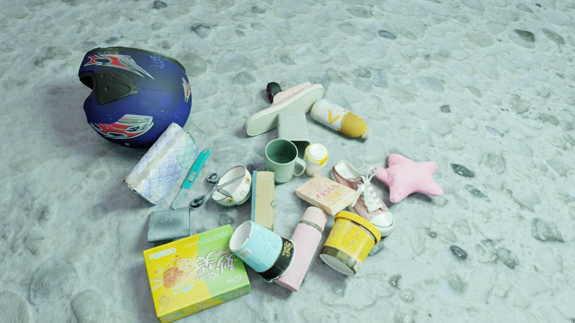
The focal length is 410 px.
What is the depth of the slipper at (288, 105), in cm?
120.7
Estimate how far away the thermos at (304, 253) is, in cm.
98.6
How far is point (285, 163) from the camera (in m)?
1.05
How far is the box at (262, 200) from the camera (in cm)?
103.8
